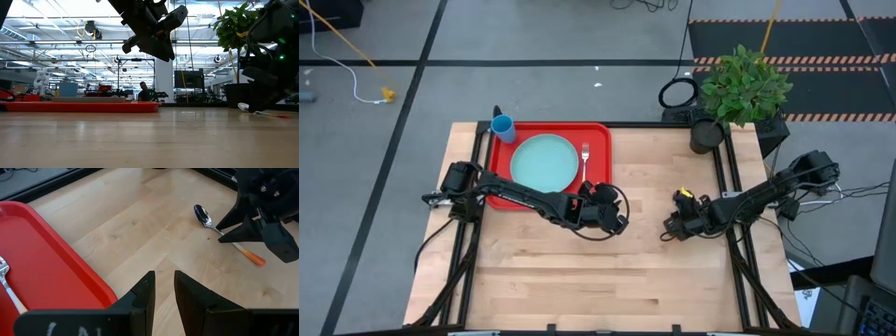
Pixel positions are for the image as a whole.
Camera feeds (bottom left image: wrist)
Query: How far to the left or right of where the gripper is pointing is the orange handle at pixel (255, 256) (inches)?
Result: 7.2 in to the right
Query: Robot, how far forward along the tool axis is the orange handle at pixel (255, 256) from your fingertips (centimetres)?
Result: 16.5 cm
